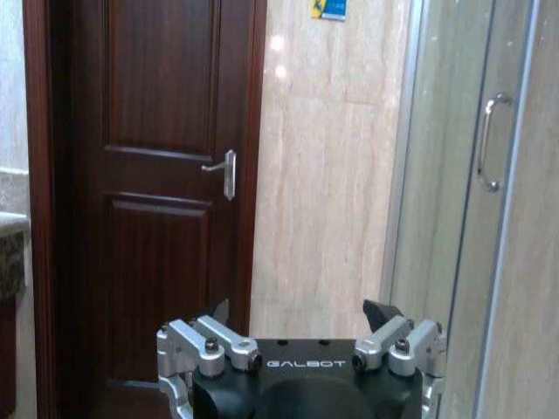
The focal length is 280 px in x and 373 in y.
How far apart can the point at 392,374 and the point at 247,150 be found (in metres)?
0.965

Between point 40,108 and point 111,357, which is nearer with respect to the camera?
point 40,108

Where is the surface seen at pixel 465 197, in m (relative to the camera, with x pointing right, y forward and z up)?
(0.466, 0.722, 0.032)

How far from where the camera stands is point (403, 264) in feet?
3.504

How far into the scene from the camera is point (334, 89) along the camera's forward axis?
41.73 inches

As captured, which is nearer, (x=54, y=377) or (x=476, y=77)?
(x=476, y=77)

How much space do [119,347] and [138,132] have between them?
72.0cm

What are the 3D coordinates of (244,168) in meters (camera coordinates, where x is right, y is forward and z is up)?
(-0.142, 1.058, 0.128)

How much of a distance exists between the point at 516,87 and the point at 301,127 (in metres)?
0.631

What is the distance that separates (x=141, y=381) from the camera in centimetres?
127.1

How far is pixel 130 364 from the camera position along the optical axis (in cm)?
126.3

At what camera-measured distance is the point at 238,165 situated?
1.168m

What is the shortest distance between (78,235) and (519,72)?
1523 millimetres

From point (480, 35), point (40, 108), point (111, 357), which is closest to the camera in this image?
point (480, 35)

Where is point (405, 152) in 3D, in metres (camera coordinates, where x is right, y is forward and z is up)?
(0.459, 1.057, 0.175)

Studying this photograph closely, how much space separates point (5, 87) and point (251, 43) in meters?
0.904

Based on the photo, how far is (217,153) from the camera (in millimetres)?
1169

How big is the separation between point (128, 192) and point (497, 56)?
1.269 m

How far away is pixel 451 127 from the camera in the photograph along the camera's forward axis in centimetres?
81.2

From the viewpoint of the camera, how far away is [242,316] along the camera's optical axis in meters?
1.111

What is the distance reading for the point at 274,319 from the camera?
44.87 inches

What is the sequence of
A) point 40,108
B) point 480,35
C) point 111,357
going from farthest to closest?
point 111,357 → point 40,108 → point 480,35
